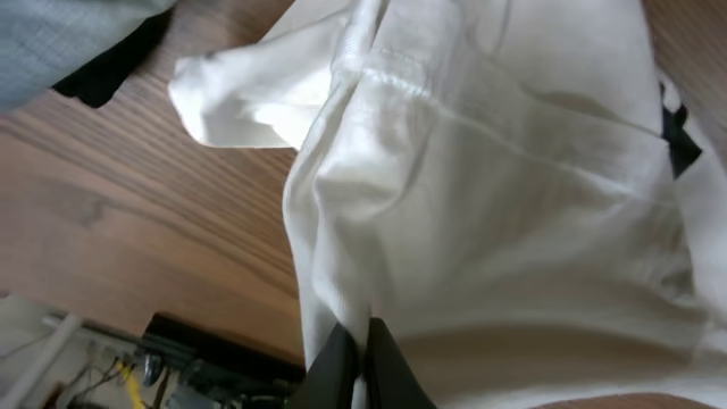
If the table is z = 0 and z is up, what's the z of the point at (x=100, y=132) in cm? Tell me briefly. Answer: It's 0.0 centimetres up.
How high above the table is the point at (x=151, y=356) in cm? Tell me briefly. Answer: Its height is 2.2 centimetres.
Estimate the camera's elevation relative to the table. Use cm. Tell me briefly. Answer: The camera is at 17.8 centimetres.
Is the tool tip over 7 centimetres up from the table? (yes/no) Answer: Yes
